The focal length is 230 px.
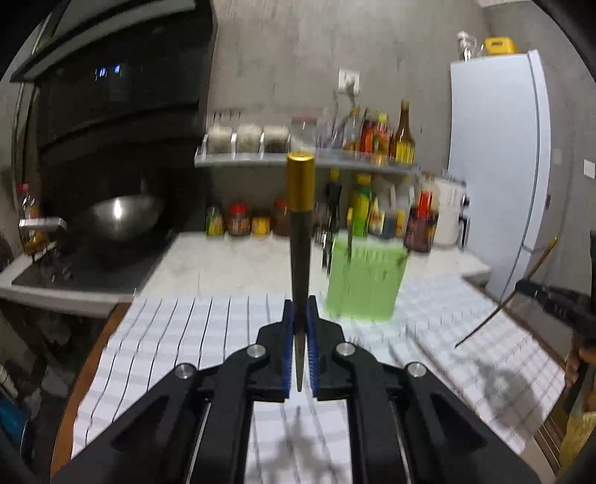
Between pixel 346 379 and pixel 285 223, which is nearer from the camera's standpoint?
pixel 346 379

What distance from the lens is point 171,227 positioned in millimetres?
794

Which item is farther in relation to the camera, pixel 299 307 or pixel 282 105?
pixel 282 105

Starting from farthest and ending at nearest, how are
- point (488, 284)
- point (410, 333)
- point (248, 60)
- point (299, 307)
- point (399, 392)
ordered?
point (488, 284), point (248, 60), point (410, 333), point (299, 307), point (399, 392)

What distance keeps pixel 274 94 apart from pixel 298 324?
832mm

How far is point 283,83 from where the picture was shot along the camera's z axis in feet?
2.189

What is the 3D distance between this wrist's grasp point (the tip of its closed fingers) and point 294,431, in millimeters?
208

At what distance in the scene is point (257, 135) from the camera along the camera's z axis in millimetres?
653

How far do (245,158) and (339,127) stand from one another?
0.334 metres

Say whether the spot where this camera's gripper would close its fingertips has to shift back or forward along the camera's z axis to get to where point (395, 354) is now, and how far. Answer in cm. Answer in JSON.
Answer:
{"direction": "forward", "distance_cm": 21.1}

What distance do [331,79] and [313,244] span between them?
641mm

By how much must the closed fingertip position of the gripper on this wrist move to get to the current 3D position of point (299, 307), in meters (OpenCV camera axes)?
(0.001, -0.010, -0.030)

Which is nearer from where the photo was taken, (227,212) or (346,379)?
(346,379)

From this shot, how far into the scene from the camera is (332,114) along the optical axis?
643 millimetres

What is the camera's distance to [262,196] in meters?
0.826

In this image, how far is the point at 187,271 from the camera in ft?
1.861

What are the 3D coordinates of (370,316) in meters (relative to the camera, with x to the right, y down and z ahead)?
(0.145, 0.129, 0.426)

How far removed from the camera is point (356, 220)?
2.800 ft

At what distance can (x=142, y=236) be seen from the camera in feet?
1.906

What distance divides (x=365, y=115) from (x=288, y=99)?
0.290 metres

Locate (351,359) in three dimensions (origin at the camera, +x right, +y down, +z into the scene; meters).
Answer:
(0.018, 0.037, 0.071)

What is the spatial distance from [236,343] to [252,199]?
0.586 m

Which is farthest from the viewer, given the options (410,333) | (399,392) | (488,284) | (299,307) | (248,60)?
(488,284)

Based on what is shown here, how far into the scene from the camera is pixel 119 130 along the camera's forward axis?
0.559 metres

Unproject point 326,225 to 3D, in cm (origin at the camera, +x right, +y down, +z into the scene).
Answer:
(10.8, -9.5, 85.2)

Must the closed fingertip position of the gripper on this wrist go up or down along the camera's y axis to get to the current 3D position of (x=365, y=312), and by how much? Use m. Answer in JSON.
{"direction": "down", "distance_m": 0.084}

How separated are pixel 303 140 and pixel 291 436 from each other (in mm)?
759
